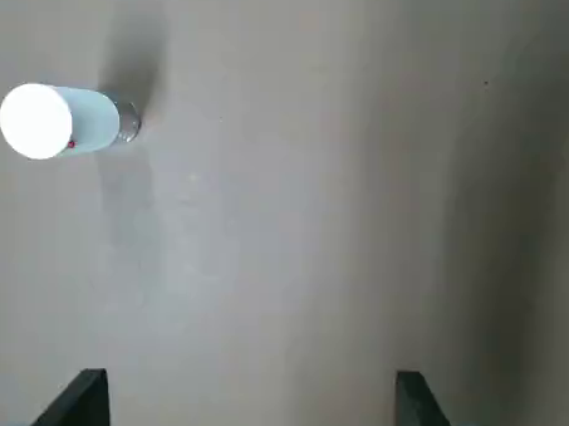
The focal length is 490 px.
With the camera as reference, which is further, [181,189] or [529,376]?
[529,376]

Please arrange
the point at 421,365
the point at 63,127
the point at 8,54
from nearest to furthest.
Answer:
the point at 63,127 → the point at 8,54 → the point at 421,365

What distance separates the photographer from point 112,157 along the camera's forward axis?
1.862ft

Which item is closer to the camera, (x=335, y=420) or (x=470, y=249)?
(x=470, y=249)

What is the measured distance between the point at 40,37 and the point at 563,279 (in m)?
0.675

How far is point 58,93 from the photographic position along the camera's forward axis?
0.385 meters

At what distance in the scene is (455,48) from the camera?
54.3cm

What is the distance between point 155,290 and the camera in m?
0.597

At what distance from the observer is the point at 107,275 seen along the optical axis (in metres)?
0.593

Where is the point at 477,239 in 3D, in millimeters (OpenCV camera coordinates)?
(232, 32, 583)

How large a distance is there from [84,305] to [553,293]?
0.578 meters

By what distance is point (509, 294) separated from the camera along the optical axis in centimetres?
59.6

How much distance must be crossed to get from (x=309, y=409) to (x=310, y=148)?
33.2cm

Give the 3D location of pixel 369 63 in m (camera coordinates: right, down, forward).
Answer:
(0.095, -0.167, 0.547)

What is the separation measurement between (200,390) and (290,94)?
1.262 ft

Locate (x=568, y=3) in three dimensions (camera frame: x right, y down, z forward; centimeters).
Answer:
(31.1, -23.0, 53.4)

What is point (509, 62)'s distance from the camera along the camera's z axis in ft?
1.791

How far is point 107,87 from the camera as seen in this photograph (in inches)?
21.75

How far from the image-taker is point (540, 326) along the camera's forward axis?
1.978 feet

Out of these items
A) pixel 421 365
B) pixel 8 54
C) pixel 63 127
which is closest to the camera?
pixel 63 127

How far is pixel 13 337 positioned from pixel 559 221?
0.688m

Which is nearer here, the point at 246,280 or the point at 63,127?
the point at 63,127

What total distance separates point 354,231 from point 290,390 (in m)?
0.221
